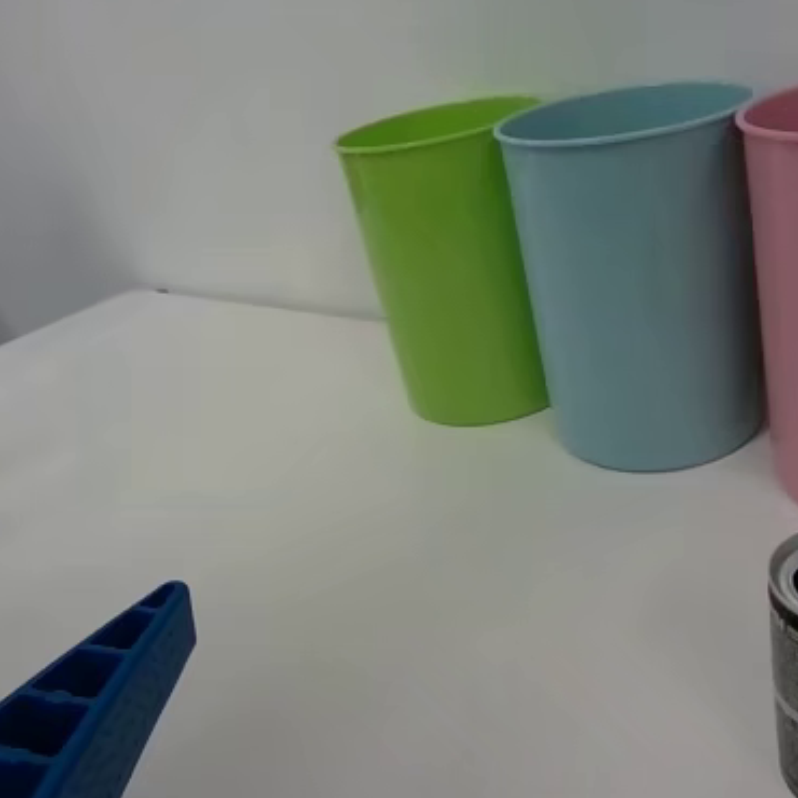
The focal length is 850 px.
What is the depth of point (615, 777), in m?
0.356
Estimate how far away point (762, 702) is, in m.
0.376
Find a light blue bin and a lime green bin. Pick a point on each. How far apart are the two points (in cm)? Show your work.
Light blue bin: pixel (635, 238), depth ≈ 48.1 cm
Lime green bin: pixel (434, 210), depth ≈ 57.6 cm
Difference in the image plane ≈ 12.5 cm
Depth difference = 57.6 − 48.1 = 9.5 cm
Straight-line distance = √(difference in the image plane² + depth difference²) = √(12.5² + 9.5²) = 15.7 cm
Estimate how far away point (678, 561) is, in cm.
47.3
